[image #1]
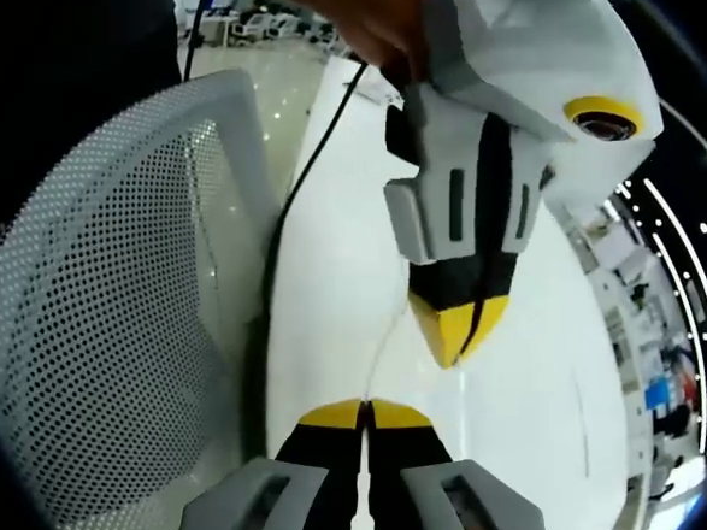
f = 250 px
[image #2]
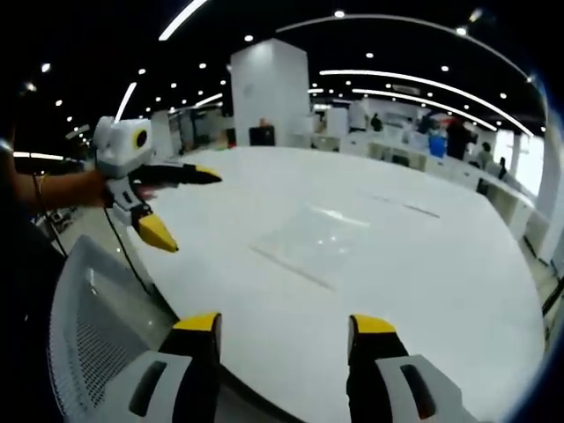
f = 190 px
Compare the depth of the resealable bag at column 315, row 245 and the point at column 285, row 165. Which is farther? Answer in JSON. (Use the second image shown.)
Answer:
{"value": "point at column 285, row 165"}
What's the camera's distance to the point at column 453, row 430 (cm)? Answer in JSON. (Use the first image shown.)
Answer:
{"value_cm": 20.3}
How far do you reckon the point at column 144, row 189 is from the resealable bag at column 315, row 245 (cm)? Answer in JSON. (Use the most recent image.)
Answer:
{"value_cm": 30.8}
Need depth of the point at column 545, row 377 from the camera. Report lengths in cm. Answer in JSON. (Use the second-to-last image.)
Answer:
{"value_cm": 30.2}
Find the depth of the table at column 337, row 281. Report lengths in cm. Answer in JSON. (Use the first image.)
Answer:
{"value_cm": 25.0}
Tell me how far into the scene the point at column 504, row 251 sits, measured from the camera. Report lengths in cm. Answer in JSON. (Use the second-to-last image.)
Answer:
{"value_cm": 10.4}
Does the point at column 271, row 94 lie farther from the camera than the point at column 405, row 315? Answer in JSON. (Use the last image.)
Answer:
{"value": true}
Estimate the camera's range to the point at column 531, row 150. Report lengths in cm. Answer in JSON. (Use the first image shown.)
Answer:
{"value_cm": 8.7}
